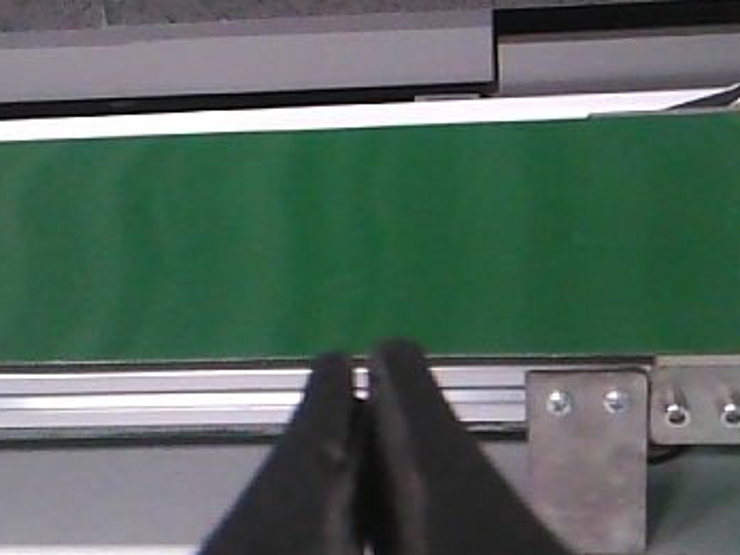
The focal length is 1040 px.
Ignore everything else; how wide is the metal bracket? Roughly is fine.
approx. 3 cm
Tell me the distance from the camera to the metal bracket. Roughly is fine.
approx. 27 cm
